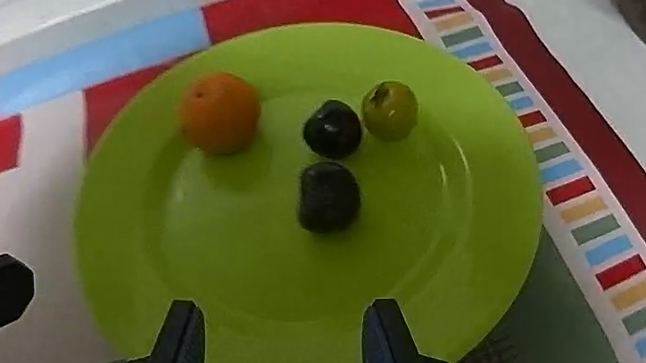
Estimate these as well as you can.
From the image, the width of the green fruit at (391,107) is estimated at 1.1 in.
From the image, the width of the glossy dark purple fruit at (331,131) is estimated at 1.1 in.
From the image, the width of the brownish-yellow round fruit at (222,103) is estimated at 1.6 in.
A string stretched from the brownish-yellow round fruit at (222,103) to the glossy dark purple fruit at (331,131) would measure 2.1 in.
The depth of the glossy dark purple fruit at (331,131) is 10.2 in.
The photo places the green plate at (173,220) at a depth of 10.4 in.
